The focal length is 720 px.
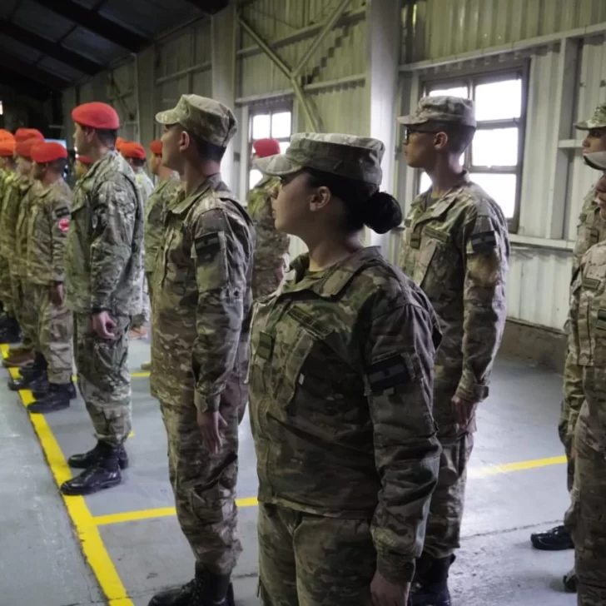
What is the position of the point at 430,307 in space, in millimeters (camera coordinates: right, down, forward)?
(298, 11, 1684)

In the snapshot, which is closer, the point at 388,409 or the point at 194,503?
the point at 388,409

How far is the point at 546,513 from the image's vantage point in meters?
3.72

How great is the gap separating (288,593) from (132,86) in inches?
649

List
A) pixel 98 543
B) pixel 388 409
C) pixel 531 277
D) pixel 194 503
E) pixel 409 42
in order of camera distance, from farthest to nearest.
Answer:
pixel 409 42, pixel 531 277, pixel 98 543, pixel 194 503, pixel 388 409

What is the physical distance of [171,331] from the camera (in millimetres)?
2674

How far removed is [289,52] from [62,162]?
236 inches

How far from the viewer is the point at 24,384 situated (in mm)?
5566

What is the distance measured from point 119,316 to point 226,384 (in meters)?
1.39

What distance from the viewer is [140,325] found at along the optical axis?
6988mm

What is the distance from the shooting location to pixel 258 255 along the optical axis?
575 cm

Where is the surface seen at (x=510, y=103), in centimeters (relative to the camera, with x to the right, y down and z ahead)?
(196, -188, 682)

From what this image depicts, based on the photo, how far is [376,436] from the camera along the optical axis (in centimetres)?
154

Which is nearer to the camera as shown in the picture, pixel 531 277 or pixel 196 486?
pixel 196 486

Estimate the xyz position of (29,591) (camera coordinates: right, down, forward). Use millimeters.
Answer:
(-1088, 1148, 2871)

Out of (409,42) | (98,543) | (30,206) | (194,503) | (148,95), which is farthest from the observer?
(148,95)

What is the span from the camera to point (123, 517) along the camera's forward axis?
11.6 ft

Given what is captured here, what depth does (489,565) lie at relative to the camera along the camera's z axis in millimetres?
3188

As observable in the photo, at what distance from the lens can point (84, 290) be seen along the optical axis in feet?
12.4

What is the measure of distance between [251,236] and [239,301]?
266 mm

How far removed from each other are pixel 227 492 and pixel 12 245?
14.0 feet

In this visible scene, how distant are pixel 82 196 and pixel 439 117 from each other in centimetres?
195
